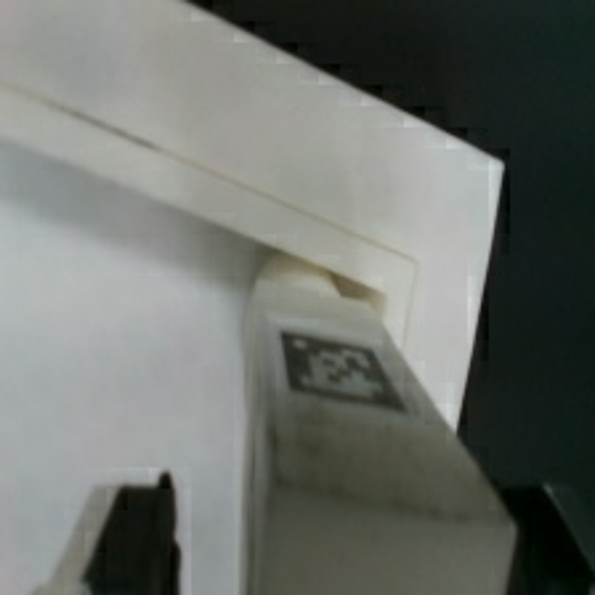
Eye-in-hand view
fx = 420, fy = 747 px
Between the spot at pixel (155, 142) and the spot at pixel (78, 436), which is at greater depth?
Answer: the spot at pixel (78, 436)
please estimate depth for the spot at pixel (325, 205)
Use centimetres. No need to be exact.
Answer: approx. 11 cm
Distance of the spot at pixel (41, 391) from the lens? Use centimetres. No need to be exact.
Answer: approx. 13 cm
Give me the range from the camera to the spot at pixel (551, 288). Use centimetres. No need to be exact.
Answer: approx. 15 cm
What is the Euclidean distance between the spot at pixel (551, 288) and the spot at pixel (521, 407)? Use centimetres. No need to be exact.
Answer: approx. 3 cm
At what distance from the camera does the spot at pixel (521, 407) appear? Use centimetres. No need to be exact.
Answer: approx. 16 cm
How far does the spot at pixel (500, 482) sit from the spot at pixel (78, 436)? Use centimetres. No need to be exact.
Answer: approx. 15 cm
